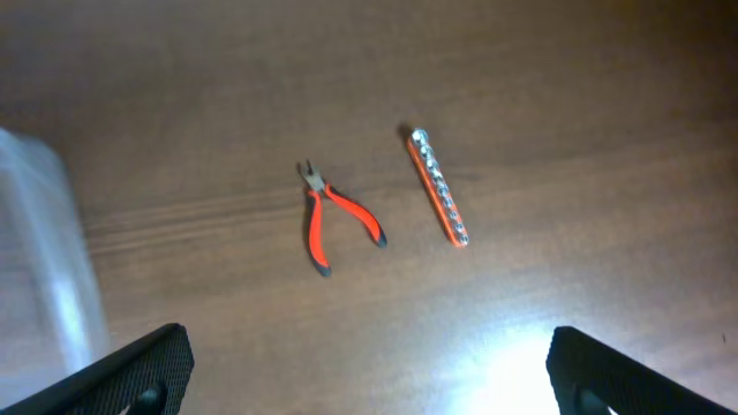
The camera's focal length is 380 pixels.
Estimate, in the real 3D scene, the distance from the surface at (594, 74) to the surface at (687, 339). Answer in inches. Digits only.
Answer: 11.8
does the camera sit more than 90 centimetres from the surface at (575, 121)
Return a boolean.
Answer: False
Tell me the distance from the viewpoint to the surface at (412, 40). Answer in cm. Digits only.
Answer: 40.2
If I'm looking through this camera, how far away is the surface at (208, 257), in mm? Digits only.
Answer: 356
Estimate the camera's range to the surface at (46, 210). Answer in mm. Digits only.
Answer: 348
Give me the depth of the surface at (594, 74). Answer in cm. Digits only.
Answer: 41.7
